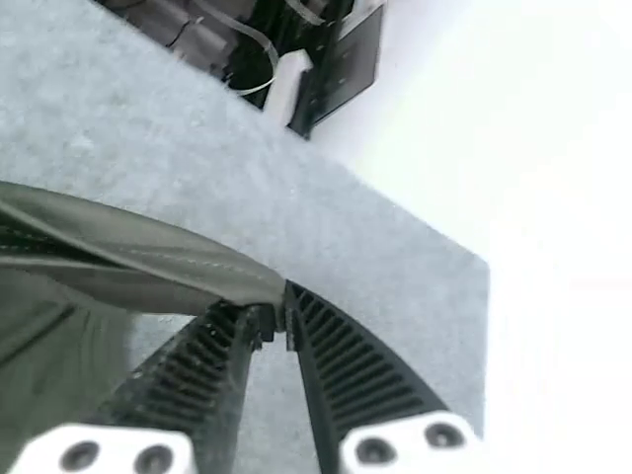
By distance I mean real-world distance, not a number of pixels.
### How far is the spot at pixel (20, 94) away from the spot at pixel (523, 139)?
52.7 centimeters

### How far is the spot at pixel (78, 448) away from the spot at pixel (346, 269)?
35.8 centimeters

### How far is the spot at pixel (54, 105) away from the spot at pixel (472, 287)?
43.8 centimeters

